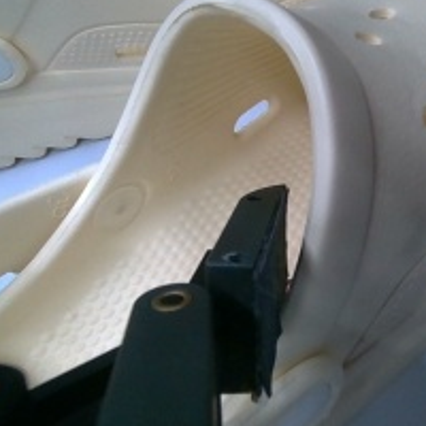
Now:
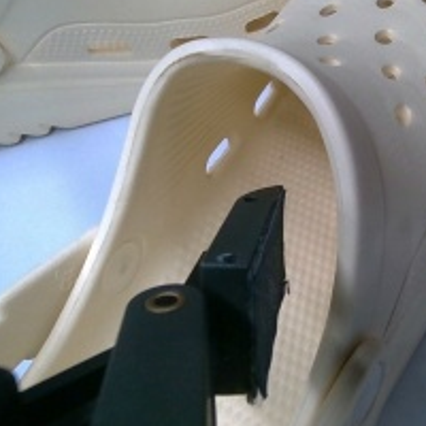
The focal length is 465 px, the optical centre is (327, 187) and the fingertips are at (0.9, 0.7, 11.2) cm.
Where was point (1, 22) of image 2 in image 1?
[21, 27]
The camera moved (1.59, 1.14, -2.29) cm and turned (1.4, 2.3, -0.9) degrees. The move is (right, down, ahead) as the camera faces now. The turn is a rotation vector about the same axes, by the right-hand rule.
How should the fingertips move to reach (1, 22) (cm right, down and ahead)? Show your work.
Same point in image 1: (21, 27)
Lens distortion: small
Corrected for the turn = (21, 27) rotated by (-1.4, -2.3, 0.9) degrees = (-1, 30)
Shift in y = 30 - 22 = 8 px, too small to triangulate
Estimated depth: about 19.1 cm
Right of the camera: about -13.6 cm
Down from the camera: about -6.9 cm
From the fingertips = (right, down, depth) - fingertips = (-13.6, -6.9, 19.1) - (0.9, 0.7, 11.2) = (-14.5, -7.6, 7.9) cm
Is that point where the fingertips would close? no
